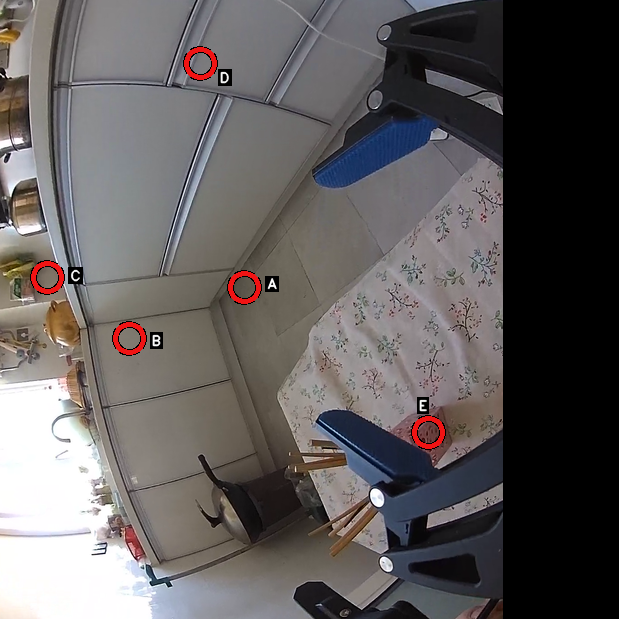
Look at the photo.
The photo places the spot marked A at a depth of 1318 millimetres.
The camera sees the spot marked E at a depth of 292 millimetres.
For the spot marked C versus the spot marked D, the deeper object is the spot marked C.
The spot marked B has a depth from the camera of 1254 millimetres.
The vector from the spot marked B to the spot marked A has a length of 614 millimetres.
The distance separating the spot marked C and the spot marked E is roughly 1864 millimetres.
